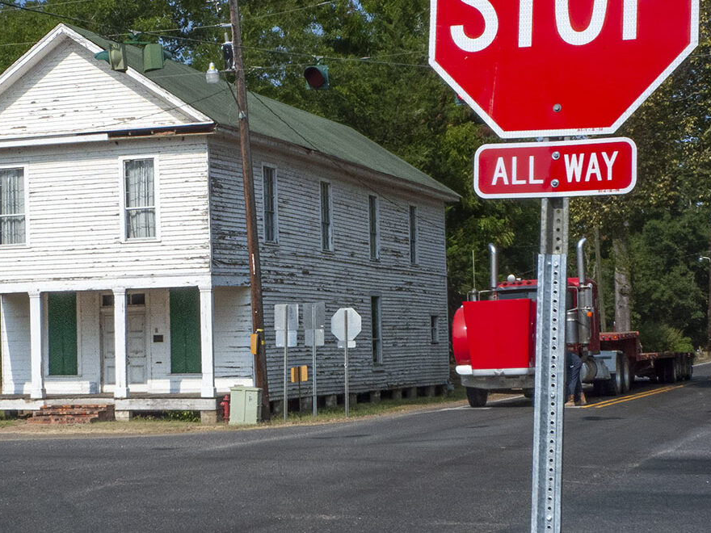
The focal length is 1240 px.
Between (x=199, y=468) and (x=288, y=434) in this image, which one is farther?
(x=288, y=434)

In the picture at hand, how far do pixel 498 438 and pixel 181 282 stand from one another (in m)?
10.2

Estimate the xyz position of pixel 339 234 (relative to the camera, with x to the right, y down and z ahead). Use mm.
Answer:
(-404, -808, 31581)

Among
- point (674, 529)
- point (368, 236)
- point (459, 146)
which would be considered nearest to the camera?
point (674, 529)

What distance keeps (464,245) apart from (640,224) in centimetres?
3417

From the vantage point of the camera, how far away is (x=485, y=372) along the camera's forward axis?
2416 cm

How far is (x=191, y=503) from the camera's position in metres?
10.8

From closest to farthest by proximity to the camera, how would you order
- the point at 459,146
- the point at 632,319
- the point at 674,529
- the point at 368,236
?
the point at 674,529 → the point at 368,236 → the point at 459,146 → the point at 632,319

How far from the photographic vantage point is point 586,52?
12.0 feet

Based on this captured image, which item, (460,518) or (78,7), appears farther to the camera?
(78,7)

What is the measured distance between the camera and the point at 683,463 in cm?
1395

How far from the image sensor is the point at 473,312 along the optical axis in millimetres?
22815

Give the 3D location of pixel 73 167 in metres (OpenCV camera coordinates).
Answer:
(-6.11, -2.15, 26.70)

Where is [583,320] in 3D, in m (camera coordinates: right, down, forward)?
(0.75, 0.18, 4.16)

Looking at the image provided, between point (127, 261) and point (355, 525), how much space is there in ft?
57.4

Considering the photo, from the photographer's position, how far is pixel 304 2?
49166 mm

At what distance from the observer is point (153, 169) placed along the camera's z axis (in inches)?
1038

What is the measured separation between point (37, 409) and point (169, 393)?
2950mm

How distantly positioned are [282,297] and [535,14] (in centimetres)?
2472

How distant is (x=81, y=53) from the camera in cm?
2694

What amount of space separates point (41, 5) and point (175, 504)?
4116 centimetres

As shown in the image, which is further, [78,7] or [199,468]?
[78,7]

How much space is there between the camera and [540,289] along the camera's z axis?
11.4 ft
